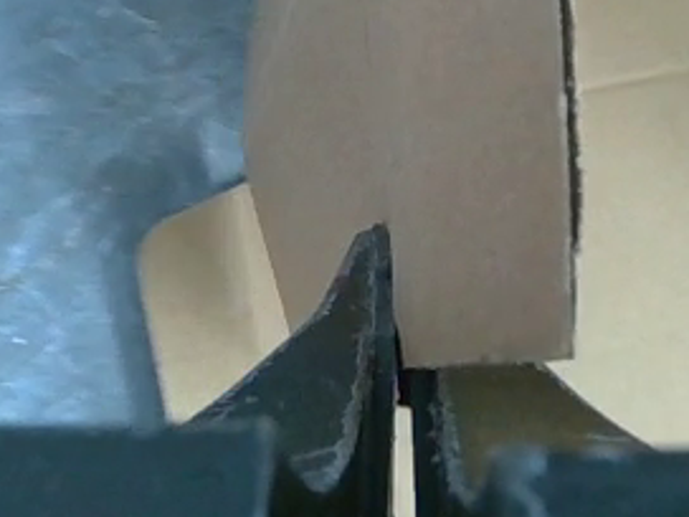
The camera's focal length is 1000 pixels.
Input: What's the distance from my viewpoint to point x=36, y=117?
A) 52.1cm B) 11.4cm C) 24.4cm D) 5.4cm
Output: C
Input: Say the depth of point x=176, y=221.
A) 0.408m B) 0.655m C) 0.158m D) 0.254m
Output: D
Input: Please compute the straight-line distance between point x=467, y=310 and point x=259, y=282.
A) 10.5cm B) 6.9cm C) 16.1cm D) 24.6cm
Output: C
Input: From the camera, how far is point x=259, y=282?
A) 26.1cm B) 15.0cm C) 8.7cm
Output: A
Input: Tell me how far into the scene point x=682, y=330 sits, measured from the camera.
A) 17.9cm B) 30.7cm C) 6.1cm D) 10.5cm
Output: B
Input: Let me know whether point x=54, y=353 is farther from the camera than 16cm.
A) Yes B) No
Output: A
